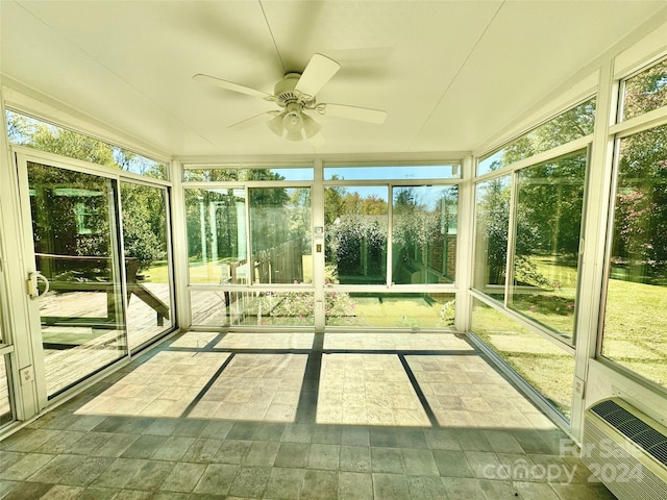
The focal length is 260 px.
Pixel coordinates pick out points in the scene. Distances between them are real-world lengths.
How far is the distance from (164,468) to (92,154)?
2.80 m

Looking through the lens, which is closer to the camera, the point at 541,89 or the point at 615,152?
the point at 615,152

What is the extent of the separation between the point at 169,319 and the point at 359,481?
340 centimetres

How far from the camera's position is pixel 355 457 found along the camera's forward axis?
1728 millimetres

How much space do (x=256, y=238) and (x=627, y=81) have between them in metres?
3.81

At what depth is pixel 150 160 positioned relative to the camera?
3379 mm

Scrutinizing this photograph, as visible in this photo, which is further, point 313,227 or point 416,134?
point 313,227

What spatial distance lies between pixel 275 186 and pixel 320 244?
1.04m

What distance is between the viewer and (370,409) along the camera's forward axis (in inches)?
86.3

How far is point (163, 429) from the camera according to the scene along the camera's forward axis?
197cm

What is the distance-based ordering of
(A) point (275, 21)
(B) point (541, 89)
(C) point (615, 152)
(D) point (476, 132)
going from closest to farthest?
(A) point (275, 21) < (C) point (615, 152) < (B) point (541, 89) < (D) point (476, 132)

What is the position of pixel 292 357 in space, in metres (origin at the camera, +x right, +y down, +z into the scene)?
(-0.48, 1.26, 3.07)

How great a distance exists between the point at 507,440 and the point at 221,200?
404cm

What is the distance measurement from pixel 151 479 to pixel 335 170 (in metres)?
3.45

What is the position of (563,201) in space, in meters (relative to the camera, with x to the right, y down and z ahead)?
(1.82, -0.38, 2.09)

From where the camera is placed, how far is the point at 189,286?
12.8ft

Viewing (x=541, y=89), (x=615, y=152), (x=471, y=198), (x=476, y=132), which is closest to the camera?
(x=615, y=152)

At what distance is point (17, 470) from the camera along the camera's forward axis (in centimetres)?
162

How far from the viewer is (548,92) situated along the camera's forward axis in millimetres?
2045

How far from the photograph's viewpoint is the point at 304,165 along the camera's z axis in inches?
146

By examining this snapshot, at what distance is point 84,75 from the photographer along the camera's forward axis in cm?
178

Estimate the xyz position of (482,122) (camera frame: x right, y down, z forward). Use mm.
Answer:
(1457, -1253, 2588)

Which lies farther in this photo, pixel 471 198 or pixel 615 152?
pixel 471 198
